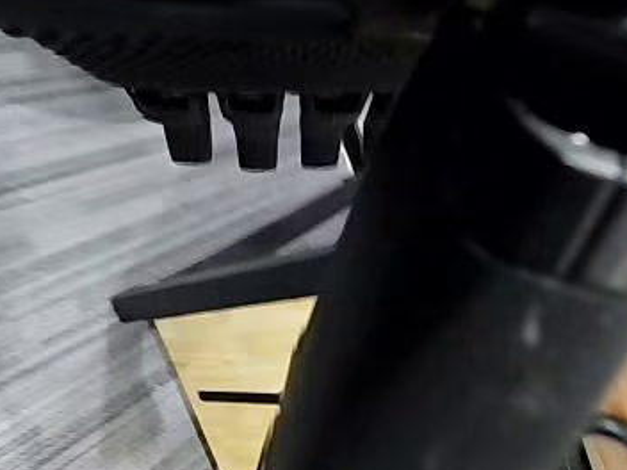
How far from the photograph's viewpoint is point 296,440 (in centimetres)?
7.1

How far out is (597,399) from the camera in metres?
0.057

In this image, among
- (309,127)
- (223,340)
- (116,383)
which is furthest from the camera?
(116,383)

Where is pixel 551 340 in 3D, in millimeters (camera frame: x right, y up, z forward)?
(22, -10, 52)

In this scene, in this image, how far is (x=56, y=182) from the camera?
726 millimetres

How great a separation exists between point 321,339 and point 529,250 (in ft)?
0.092

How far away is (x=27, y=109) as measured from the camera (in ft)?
2.349

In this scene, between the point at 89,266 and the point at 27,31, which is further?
the point at 89,266

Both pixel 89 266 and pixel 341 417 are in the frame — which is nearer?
pixel 341 417

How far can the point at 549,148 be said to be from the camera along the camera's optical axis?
0.152 ft

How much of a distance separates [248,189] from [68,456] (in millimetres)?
510

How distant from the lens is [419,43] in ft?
0.202

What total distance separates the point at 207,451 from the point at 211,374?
21.6 centimetres

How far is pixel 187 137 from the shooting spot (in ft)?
0.518

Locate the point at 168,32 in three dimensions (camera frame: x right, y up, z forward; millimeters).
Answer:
(-17, 24, 63)

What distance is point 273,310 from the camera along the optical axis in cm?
54.7

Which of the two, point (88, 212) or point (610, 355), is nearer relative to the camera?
point (610, 355)

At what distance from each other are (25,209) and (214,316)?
0.297 meters

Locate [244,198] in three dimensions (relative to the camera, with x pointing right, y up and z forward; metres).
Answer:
(-0.123, 0.065, 0.970)

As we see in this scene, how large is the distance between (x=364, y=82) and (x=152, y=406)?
777 mm

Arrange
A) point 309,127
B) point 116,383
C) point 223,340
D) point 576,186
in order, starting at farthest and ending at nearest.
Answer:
point 116,383
point 223,340
point 309,127
point 576,186

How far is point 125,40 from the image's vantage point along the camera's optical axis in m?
0.068
